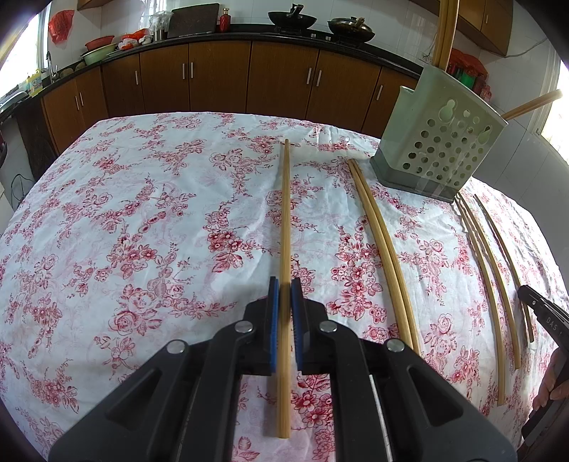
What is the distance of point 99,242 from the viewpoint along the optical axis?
4.84 inches

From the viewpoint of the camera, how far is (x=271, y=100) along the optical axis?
3.677ft

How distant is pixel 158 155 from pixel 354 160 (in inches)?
8.45

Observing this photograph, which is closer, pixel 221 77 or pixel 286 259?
pixel 286 259

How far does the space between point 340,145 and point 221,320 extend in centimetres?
23.8

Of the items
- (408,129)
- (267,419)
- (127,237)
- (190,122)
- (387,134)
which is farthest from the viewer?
(190,122)

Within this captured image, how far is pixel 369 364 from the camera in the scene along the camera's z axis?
0.200 ft

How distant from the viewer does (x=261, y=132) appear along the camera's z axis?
0.247 m

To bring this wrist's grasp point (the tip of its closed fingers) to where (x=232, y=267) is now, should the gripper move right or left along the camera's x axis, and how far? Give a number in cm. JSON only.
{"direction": "left", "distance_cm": 3.1}

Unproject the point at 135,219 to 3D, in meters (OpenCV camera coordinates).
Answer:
(-0.114, -0.009, 0.141)

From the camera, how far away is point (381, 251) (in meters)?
0.153

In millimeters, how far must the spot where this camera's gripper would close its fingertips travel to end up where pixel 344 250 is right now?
54

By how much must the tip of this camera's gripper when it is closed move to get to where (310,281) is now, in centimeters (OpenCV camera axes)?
(1.7, -0.4, 0.2)

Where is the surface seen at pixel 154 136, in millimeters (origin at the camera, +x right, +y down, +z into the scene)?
(-161, -120, 221)

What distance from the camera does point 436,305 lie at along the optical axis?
0.130m

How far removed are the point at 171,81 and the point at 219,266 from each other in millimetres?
1425

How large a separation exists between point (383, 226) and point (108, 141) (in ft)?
1.145

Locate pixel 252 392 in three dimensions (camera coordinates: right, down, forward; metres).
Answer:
(-0.015, 0.081, 0.087)

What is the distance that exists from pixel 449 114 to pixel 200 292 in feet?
0.816

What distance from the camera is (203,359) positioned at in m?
0.062

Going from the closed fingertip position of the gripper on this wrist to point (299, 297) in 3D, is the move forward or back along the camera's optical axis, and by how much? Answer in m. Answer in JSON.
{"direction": "back", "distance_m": 0.036}

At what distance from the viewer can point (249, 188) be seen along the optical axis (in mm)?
178

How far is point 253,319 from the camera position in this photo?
81 millimetres

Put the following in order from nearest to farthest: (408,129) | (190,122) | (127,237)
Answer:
(127,237) → (408,129) → (190,122)

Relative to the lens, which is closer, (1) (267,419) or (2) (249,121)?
(1) (267,419)

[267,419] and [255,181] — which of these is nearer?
[267,419]

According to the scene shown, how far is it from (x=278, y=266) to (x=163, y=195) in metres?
0.112
